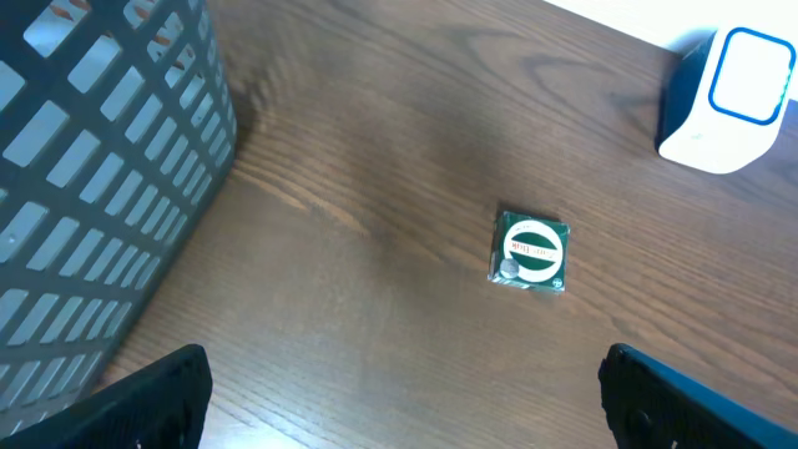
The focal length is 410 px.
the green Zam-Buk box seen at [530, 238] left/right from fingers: right: 0.12 metres
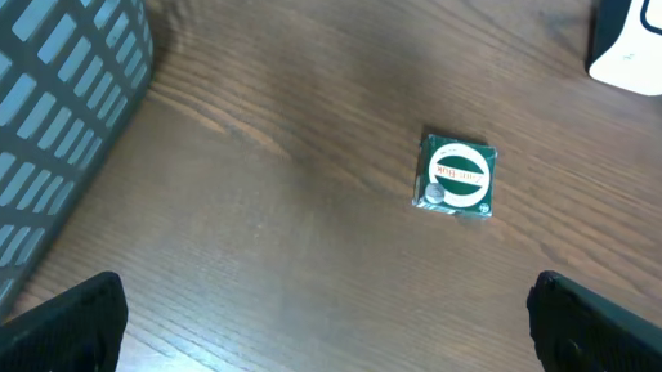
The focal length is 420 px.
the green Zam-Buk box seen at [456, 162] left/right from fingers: right: 0.12 metres
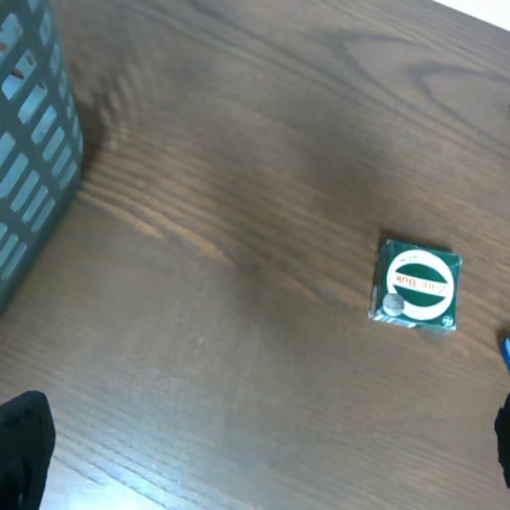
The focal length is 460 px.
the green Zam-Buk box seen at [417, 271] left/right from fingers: right: 0.12 metres
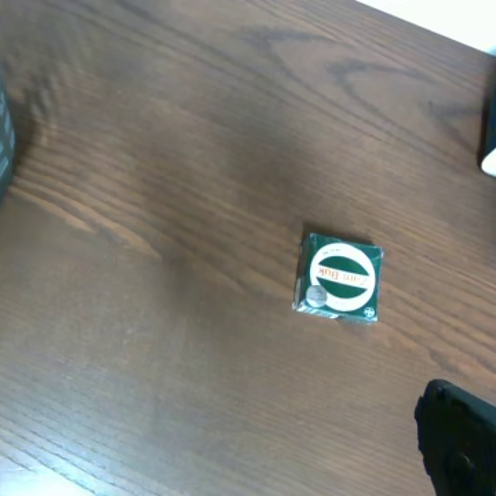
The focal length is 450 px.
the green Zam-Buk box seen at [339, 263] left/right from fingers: right: 0.12 metres
